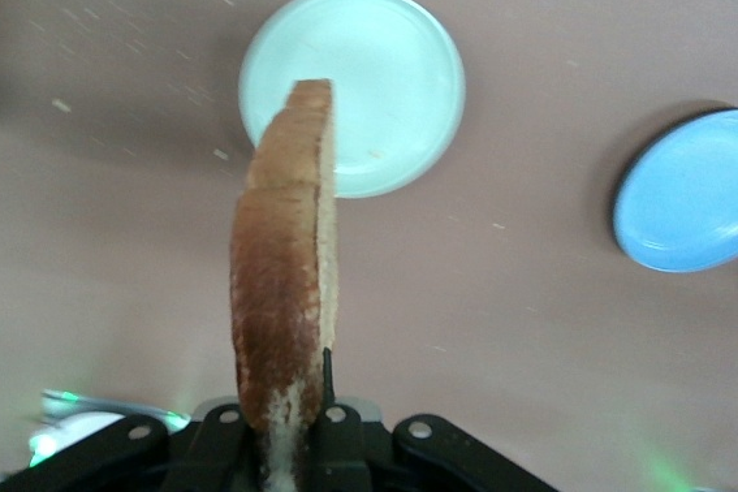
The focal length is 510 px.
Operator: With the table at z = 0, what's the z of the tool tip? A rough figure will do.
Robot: ~35 cm
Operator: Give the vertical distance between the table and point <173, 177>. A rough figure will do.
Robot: ~0 cm
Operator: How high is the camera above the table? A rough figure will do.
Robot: ~46 cm
